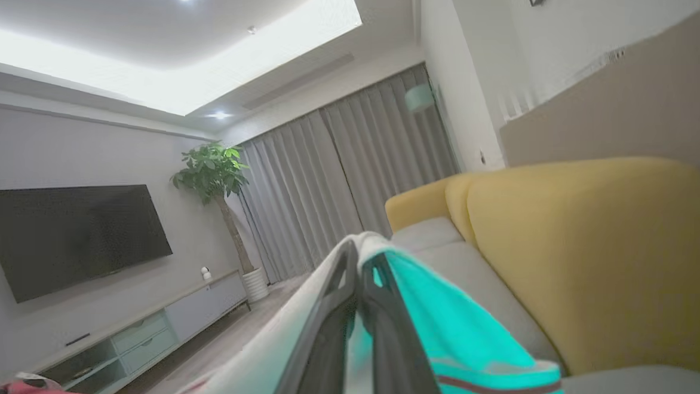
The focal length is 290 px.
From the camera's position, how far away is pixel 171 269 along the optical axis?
112.26 inches

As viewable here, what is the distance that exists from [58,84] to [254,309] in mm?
2654

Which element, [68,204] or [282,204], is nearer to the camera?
[68,204]

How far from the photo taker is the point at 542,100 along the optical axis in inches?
67.98

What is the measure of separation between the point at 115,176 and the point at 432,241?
284.3 cm

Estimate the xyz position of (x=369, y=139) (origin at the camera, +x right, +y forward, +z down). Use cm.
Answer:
(25.8, 402.4, -75.9)

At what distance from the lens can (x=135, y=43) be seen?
2.477 meters

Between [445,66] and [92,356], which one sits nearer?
[92,356]

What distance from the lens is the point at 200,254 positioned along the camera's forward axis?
10.743 feet

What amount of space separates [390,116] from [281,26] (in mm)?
1681

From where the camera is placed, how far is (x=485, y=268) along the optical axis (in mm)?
1162

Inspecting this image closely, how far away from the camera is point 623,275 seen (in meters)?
0.505

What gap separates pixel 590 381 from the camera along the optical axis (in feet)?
1.458

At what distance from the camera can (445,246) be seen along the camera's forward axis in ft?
5.572

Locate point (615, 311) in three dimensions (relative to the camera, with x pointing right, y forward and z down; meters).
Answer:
(0.505, 0.513, 0.216)

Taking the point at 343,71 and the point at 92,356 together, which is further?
the point at 343,71

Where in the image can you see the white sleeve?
[453, 329]

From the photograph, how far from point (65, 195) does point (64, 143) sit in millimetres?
489
